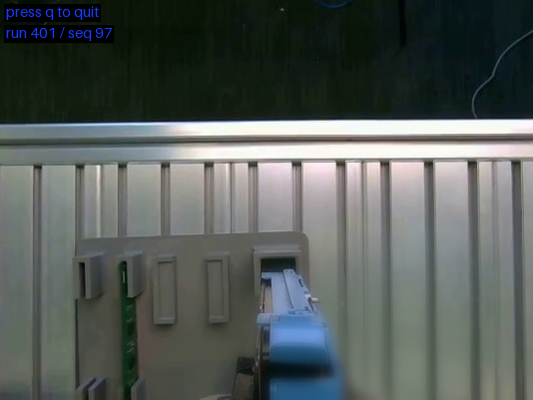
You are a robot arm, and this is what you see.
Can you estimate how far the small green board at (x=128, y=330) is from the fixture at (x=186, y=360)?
Approx. 5.7 cm
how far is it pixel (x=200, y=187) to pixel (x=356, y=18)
Approx. 102.3 cm
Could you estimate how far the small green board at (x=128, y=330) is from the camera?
Approx. 32.9 cm
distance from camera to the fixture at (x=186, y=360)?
Approx. 34.3 cm
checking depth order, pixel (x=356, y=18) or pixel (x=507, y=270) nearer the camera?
Pixel (x=507, y=270)
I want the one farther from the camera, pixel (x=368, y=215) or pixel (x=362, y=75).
Pixel (x=362, y=75)
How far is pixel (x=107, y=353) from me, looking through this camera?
Approx. 34.6 cm
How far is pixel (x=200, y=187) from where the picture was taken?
Approx. 35.5 cm
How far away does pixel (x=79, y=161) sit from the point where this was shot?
Approx. 35.5 cm
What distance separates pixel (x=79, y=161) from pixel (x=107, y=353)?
Approx. 17.3 cm
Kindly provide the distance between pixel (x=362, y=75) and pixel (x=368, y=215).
Approx. 91.4 cm
